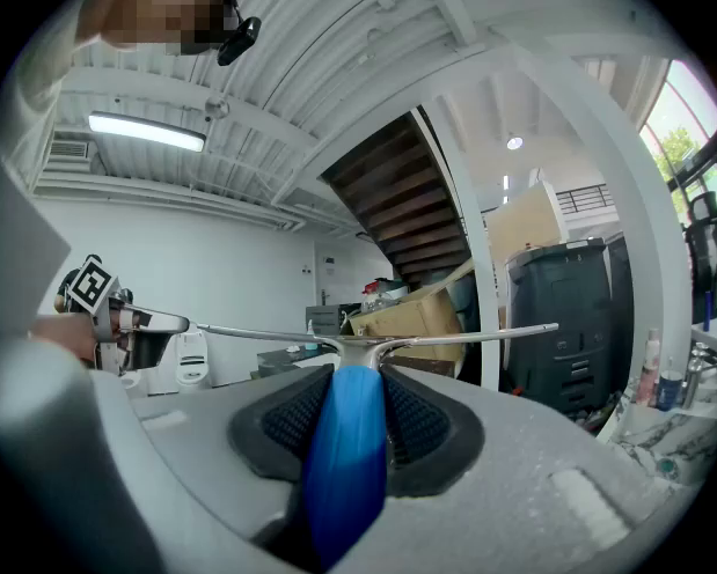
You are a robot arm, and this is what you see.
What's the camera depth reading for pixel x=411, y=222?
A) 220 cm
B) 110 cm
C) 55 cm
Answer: A
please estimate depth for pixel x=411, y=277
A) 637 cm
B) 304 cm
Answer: B
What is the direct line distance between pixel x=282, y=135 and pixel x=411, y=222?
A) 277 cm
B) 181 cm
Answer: B
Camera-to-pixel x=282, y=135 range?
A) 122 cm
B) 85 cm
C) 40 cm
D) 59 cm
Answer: A
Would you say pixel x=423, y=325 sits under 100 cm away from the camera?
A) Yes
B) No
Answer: A
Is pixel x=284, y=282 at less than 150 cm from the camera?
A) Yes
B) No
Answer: B
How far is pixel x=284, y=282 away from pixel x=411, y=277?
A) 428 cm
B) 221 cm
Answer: B
